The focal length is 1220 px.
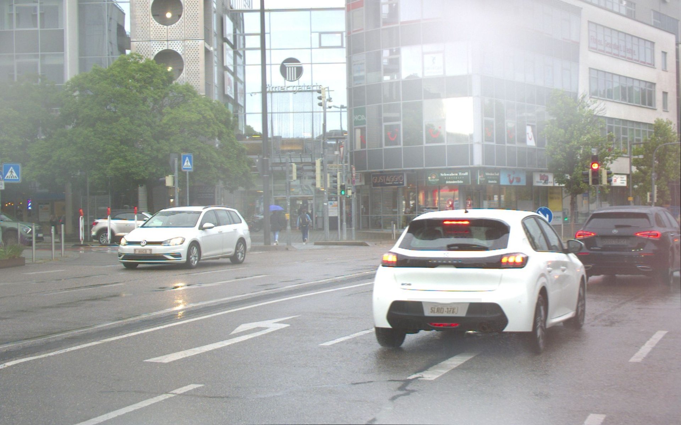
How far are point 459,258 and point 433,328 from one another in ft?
2.34

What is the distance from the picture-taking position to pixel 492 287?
11.5 meters

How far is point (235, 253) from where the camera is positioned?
2963cm

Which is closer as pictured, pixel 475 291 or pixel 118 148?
pixel 475 291

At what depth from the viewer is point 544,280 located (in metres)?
11.7

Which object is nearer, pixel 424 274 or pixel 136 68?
pixel 424 274

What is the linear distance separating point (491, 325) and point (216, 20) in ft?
228

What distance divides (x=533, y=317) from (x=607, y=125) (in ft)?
230

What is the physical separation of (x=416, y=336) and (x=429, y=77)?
217 ft

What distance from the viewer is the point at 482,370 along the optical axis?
11444 mm

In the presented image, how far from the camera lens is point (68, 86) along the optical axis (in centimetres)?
7341

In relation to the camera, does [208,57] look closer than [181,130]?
No

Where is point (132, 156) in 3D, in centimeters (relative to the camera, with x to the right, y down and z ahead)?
(-1125, -283, 6644)

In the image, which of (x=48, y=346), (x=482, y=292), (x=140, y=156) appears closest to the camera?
(x=482, y=292)

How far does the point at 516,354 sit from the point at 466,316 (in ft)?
2.36

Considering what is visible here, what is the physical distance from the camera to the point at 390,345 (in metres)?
12.1

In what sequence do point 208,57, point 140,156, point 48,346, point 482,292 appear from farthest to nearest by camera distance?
point 208,57, point 140,156, point 48,346, point 482,292

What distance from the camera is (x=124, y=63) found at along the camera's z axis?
71.9 m

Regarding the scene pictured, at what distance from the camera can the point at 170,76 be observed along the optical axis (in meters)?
70.1

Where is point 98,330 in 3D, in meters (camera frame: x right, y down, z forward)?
(-2.86, 1.45, 14.49)

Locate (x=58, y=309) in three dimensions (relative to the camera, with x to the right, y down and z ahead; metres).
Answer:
(-3.93, 1.42, 17.09)

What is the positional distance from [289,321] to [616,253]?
8189mm

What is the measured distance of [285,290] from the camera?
2076cm
